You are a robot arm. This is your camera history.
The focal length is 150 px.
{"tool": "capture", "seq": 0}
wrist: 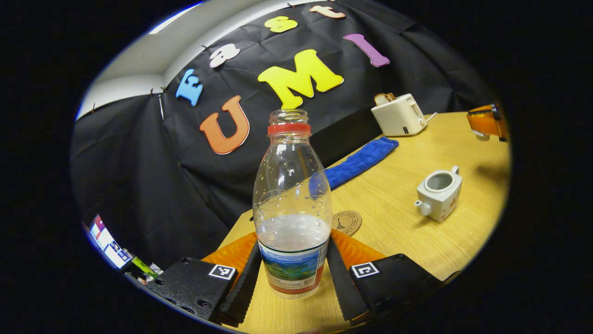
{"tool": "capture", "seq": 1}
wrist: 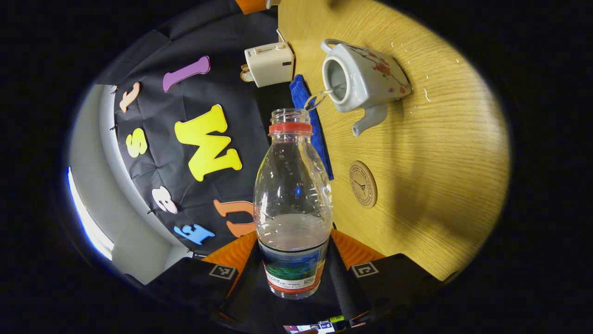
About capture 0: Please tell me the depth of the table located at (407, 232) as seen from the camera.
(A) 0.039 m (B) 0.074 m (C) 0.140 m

C

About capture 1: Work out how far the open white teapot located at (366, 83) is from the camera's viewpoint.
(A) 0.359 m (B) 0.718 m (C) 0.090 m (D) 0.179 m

C

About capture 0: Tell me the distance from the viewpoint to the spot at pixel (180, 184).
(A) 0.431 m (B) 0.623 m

B

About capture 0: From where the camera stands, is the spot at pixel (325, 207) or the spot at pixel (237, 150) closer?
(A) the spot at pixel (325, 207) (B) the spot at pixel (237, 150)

A

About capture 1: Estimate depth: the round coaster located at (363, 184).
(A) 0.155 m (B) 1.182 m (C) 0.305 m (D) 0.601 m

C

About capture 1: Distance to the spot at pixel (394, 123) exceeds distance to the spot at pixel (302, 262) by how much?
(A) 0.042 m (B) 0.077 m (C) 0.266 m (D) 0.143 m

B

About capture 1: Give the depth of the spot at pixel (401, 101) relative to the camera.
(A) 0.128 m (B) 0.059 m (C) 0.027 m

A

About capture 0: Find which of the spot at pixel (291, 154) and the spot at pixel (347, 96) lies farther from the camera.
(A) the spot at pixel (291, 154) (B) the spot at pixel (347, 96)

B

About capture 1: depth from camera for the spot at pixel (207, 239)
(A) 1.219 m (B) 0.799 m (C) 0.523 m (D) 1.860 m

B

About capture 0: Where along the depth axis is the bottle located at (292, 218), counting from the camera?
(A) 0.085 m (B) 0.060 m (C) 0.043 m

A

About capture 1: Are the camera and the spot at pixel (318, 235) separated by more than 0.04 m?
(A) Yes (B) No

A

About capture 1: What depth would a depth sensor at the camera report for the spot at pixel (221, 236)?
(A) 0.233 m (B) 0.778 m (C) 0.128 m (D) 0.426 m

B

